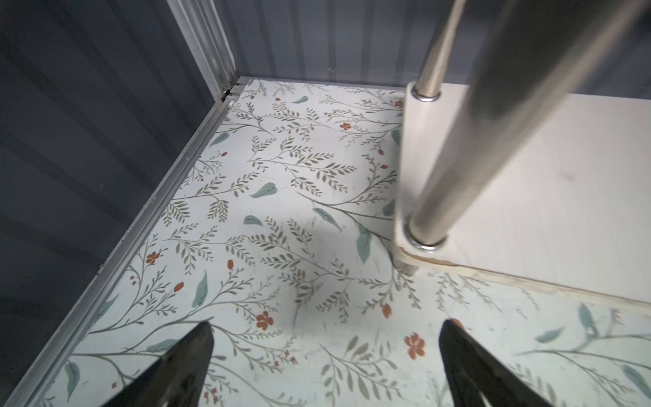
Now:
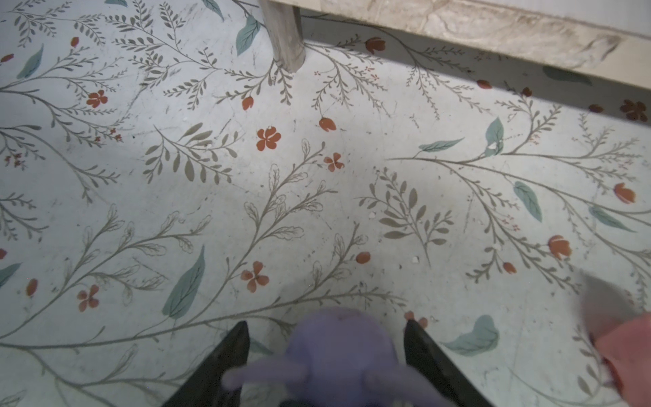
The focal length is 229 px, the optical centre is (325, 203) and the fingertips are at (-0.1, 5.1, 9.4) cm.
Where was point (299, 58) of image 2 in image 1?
[417, 268]
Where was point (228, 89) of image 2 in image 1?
[367, 298]
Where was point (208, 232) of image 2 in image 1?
out of view
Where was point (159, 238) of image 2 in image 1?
out of view
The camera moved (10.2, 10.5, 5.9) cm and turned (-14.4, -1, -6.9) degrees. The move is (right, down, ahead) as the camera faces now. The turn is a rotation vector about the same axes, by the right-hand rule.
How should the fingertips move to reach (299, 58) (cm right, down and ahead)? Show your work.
Match in image 1: (417, 268)
Lens distortion: small, but non-square pixels can throw off triangulation
Depth by eye ≈ 15.8 cm
Right of the camera ≈ -1.8 cm
Down from the camera ≈ -9.4 cm
Offset = (right, down, depth) − fingertips = (-1.8, -9.4, 15.8) − (-0.1, 5.1, 9.4) = (-1.7, -14.5, 6.4) cm
Between the fingers? no
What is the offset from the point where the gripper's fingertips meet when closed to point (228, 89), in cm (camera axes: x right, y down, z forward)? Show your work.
Match in image 1: (367, 298)
Lens distortion: small, but non-square pixels can throw off triangulation
Depth by eye ≈ 16.0 cm
Right of the camera ≈ -6.8 cm
Down from the camera ≈ -7.5 cm
Offset = (right, down, depth) − fingertips = (-6.8, -7.5, 16.0) − (-0.1, 5.1, 9.4) = (-6.7, -12.6, 6.6) cm
Between the fingers? no
